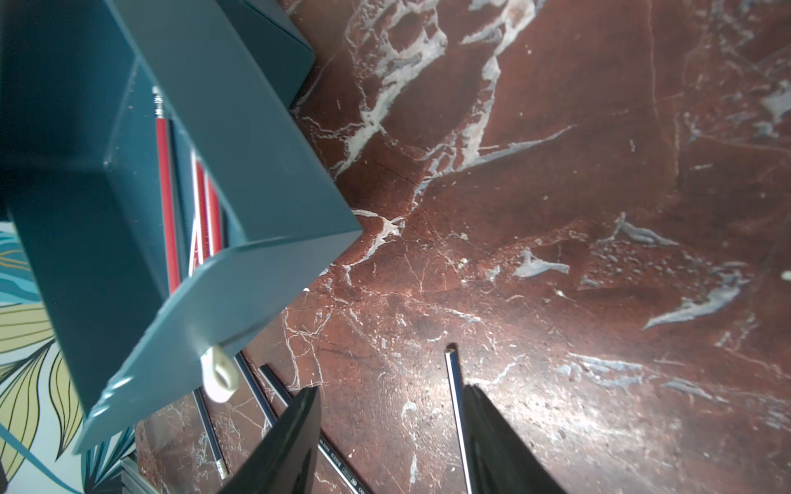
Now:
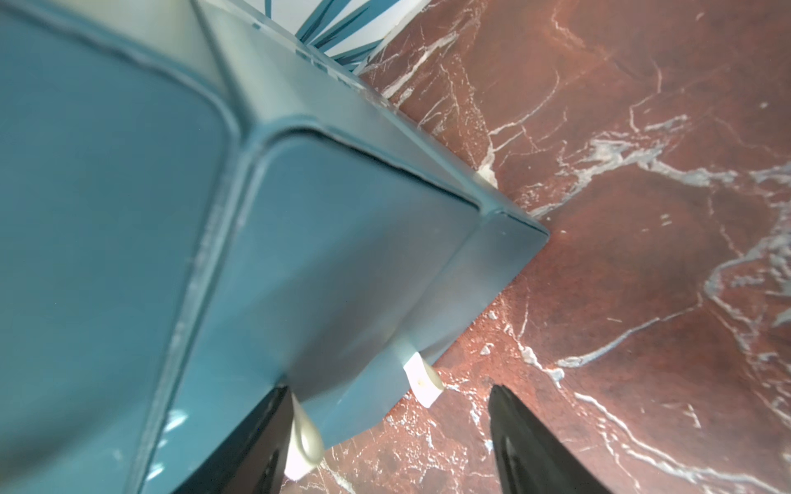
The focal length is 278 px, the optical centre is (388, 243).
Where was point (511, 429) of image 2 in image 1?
on the gripper
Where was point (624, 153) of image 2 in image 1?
out of view
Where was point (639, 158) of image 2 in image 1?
out of view
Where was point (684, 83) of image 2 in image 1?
out of view
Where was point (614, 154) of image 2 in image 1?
out of view
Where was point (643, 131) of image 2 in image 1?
out of view
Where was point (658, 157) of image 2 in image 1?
out of view
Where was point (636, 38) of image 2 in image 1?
out of view
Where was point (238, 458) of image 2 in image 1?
on the gripper
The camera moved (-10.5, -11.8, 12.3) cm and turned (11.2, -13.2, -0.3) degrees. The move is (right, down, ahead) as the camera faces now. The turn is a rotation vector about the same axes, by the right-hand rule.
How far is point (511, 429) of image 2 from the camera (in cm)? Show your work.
Same point in image 1: it moves with the camera, so can't triangulate
Estimated depth ≈ 8.0 cm
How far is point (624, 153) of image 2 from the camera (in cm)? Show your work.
Same point in image 1: out of view, so can't triangulate
Estimated depth ≈ 13.1 cm
